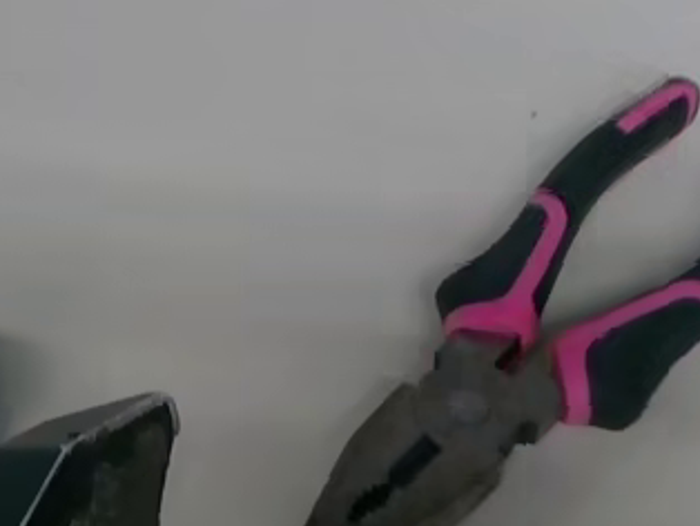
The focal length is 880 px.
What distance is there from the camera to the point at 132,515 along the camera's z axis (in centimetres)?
8.5

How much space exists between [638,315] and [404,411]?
5.5 cm

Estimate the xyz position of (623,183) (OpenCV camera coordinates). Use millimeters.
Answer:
(74, -21, 241)

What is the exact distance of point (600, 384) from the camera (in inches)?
6.85

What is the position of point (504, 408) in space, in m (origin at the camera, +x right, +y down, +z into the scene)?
(0.031, 0.029, 0.171)

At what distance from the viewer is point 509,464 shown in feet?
0.61

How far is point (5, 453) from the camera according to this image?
0.07 m

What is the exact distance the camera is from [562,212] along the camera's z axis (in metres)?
0.21

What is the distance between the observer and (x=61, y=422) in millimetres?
88

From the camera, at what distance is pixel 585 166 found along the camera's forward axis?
8.60 inches

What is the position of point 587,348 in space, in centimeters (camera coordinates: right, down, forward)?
(4.9, 1.8, 17.8)

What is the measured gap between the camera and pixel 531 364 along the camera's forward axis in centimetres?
17.9

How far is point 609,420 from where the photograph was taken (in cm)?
17.5
